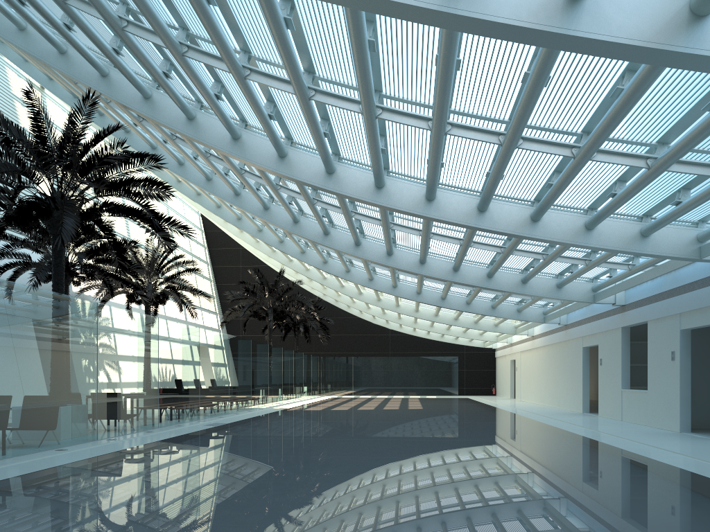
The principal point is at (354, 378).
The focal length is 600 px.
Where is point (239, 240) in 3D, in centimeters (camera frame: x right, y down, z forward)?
(-690, -828, 3615)

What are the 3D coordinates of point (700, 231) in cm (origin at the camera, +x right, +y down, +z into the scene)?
(605, -258, 1058)

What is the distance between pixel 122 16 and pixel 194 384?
9963mm

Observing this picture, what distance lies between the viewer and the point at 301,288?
42.5 m

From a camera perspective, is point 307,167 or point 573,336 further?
point 573,336

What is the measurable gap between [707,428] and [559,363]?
9.90 m

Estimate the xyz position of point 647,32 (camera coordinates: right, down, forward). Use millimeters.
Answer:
(2293, -2707, 4732)

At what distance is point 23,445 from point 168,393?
18.8 feet

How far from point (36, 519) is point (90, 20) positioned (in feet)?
28.3

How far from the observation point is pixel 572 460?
9.12m

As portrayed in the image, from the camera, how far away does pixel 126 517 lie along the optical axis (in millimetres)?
5357

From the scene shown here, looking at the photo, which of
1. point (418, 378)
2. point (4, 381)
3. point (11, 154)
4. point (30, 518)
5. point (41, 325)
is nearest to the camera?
point (30, 518)

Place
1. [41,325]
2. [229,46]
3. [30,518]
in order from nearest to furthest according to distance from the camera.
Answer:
[30,518] < [229,46] < [41,325]

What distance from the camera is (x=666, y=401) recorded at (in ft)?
45.7

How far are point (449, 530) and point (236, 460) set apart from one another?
4.92 meters

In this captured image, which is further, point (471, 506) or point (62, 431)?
point (62, 431)

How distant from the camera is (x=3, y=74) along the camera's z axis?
2195 cm

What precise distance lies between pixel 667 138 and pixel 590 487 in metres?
4.54

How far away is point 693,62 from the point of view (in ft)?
15.8

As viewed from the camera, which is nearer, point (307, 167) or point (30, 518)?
point (30, 518)

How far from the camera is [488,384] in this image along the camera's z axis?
1628 inches

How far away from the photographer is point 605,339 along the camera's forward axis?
59.9ft

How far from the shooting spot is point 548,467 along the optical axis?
8.41 metres
